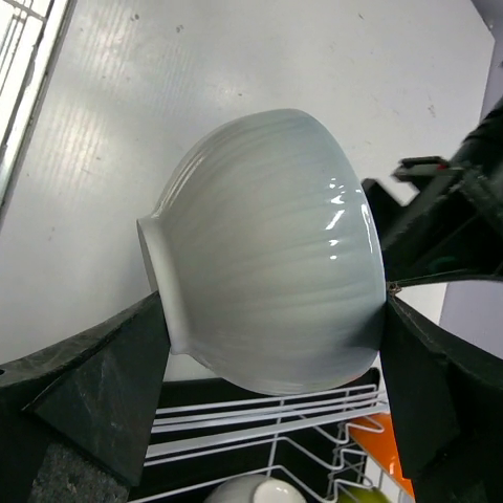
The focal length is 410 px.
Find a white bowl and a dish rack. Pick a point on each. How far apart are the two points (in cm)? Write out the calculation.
White bowl: pixel (261, 248), depth ~ 12.2 cm
Dish rack: pixel (291, 439), depth ~ 43.9 cm
Offset in the image plane ~ 20.4 cm
Depth offset = 43.9 - 12.2 = 31.7 cm
Total distance = sqrt(offset in the image plane**2 + depth offset**2) = sqrt(20.4**2 + 31.7**2) = 37.7 cm
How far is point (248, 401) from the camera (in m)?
0.399
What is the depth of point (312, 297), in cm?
12.2
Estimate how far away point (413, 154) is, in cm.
66.0
